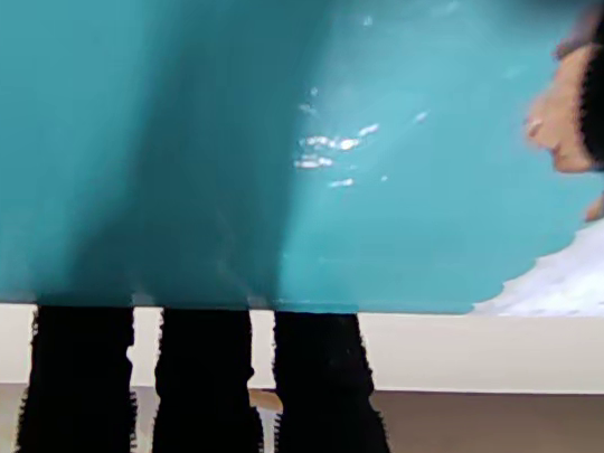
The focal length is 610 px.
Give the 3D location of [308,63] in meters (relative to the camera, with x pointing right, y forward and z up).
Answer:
(0.001, 0.088, 0.024)

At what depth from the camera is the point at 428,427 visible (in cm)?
44.6

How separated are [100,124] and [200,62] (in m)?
0.021

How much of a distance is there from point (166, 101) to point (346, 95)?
0.028 m

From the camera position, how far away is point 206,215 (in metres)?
0.115

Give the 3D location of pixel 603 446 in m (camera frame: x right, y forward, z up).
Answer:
(0.208, 0.460, -0.153)

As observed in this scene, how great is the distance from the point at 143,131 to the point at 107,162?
0.010 m

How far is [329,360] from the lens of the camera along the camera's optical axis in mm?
120

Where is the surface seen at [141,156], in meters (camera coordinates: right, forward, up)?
(-0.027, 0.100, 0.012)

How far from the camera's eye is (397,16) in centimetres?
8.3

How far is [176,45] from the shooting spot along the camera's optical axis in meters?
0.082

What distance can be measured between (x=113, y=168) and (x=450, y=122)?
5.6cm

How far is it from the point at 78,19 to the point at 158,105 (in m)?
0.018

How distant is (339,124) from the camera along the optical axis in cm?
10.0

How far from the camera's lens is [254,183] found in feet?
0.359

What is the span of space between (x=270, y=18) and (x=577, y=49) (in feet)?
0.145

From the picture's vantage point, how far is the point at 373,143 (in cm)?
10.5

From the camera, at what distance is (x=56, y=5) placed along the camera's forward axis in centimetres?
7.4
